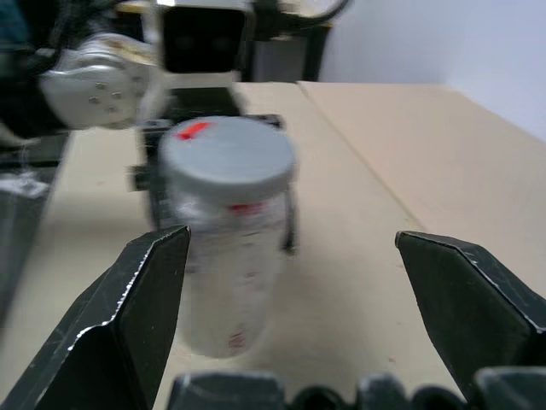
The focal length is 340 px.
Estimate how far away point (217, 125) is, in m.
0.13
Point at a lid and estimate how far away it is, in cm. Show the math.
Pixel: (228, 160)
Opposite edges: (160, 160), (295, 160)
Span in the image = 295 - 160 = 135 px
True span ≈ 4.5 cm
Depth = focal length * true span / span in the image = 340 * 4.5 / 135 = 11.3 cm
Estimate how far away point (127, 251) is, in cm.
7.3
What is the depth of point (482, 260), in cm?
7.1
